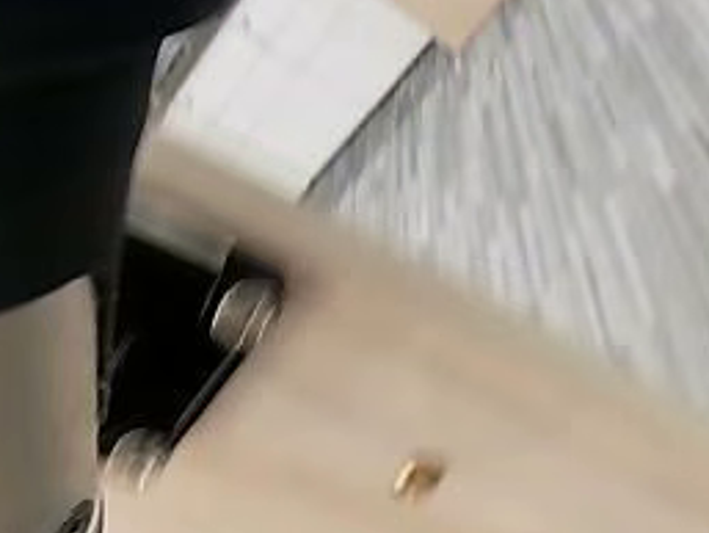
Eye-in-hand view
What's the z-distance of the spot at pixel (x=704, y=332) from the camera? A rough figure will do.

The range from the camera to the spot at pixel (x=704, y=332) is 1054mm.

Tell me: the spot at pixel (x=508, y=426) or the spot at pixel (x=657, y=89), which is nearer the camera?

When the spot at pixel (x=508, y=426) and the spot at pixel (x=657, y=89) are compared by distance to the camera, the closer is the spot at pixel (x=508, y=426).

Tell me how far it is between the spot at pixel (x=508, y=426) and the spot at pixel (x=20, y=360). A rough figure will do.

Measured point to point, the spot at pixel (x=508, y=426) and the spot at pixel (x=20, y=360) are 197mm apart.

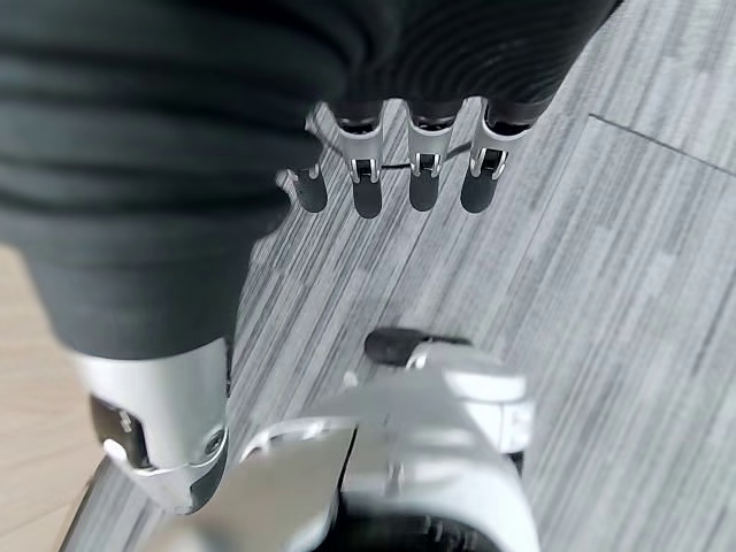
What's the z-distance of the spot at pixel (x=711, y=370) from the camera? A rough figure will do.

The range from the camera to the spot at pixel (x=711, y=370) is 513mm.

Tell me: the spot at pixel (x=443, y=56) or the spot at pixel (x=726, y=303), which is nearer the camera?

When the spot at pixel (x=443, y=56) and the spot at pixel (x=726, y=303) are compared by distance to the camera, the closer is the spot at pixel (x=443, y=56).

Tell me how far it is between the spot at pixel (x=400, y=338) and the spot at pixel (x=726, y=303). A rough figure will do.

Measured point to point, the spot at pixel (x=400, y=338) and the spot at pixel (x=726, y=303) are 469mm apart.

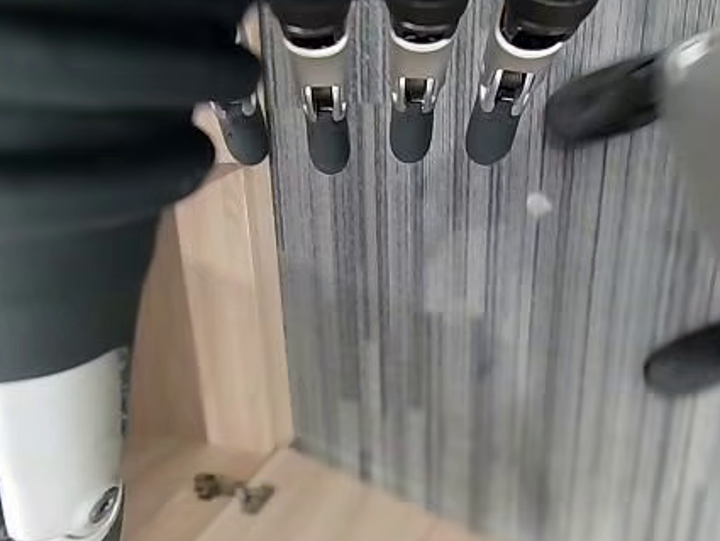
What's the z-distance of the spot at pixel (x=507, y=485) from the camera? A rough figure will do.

The range from the camera to the spot at pixel (x=507, y=485) is 683mm.

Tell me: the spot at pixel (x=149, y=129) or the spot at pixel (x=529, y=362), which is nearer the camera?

When the spot at pixel (x=149, y=129) and the spot at pixel (x=529, y=362) are compared by distance to the camera, the closer is the spot at pixel (x=149, y=129).

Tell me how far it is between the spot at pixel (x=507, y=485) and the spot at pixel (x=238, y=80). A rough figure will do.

Measured point to point, the spot at pixel (x=507, y=485) and the spot at pixel (x=238, y=80) are 708mm apart.

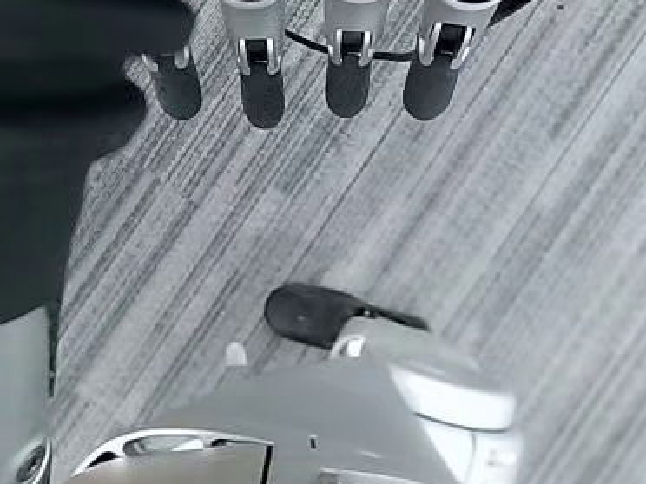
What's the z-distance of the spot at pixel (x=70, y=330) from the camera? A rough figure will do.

The range from the camera to the spot at pixel (x=70, y=330) is 540mm.

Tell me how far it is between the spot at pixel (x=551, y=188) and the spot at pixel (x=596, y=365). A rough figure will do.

Measured point to point, the spot at pixel (x=551, y=188) and the spot at pixel (x=596, y=365) are 177mm apart.

